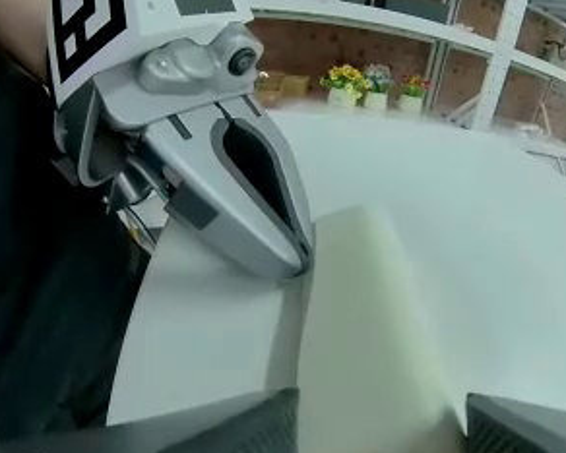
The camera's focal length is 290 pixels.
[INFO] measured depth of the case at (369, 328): 0.126 m
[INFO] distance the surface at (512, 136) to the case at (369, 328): 1.758 m
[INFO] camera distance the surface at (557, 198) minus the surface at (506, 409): 0.226 m
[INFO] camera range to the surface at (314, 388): 0.115 m
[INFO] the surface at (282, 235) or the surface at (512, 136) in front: the surface at (282, 235)
